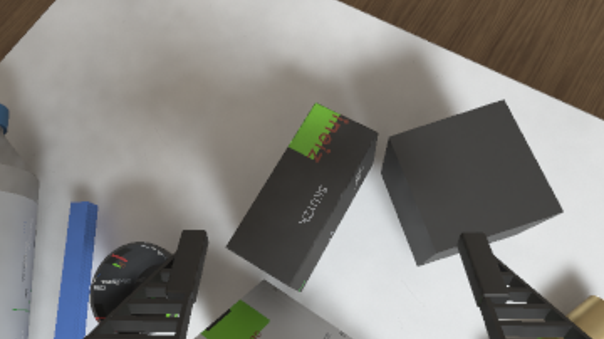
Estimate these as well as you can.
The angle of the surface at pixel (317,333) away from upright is 30°.
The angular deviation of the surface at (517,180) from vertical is 90°.
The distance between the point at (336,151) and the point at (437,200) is 2 inches.
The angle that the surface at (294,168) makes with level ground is 0°.
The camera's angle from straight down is 19°.
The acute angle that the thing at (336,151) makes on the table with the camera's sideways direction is 60°.
